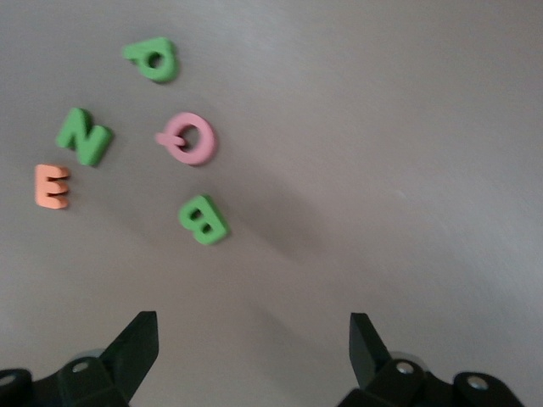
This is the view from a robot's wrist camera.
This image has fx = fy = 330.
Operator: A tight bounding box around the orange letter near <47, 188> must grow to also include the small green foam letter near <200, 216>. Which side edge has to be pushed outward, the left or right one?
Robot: right
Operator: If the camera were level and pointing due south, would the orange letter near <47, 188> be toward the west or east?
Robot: east
